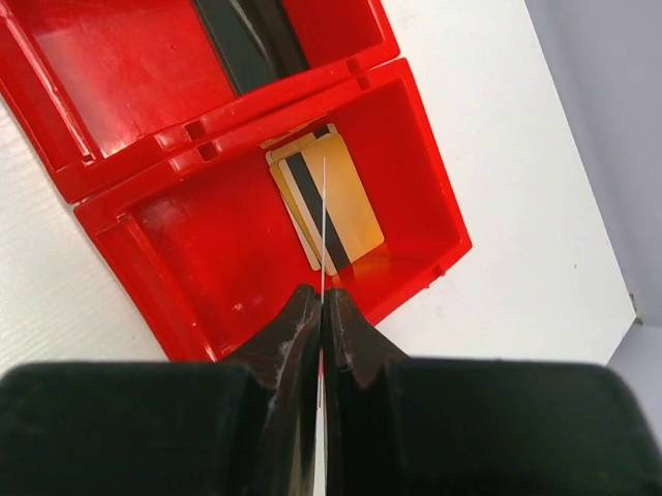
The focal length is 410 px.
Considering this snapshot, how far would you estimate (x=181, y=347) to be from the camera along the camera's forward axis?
0.207 meters

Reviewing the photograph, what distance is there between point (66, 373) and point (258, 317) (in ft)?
0.754

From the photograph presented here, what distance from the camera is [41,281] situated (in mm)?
205

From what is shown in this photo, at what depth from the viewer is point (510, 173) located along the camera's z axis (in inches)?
15.47

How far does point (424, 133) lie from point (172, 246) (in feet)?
0.512

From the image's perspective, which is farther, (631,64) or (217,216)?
(631,64)

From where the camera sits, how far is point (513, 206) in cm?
39.6

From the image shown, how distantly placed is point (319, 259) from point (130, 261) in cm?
12.2

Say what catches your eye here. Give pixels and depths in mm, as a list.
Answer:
- red bin [186, 237]: 236 mm
- credit card [350, 203]: 283 mm

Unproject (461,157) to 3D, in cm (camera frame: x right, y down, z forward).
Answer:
(11.8, -7.7, 35.8)

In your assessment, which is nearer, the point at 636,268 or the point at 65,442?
the point at 65,442

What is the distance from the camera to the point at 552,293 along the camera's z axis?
1.420 ft

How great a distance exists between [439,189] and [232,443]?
0.726 ft

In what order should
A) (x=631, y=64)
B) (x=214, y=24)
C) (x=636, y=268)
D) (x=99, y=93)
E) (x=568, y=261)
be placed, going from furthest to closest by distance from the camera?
(x=636, y=268), (x=568, y=261), (x=631, y=64), (x=214, y=24), (x=99, y=93)

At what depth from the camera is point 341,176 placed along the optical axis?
279 millimetres

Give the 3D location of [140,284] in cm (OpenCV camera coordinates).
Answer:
(-9.1, 1.9, 19.6)

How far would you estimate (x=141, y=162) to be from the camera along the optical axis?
16.2cm

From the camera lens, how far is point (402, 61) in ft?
0.709
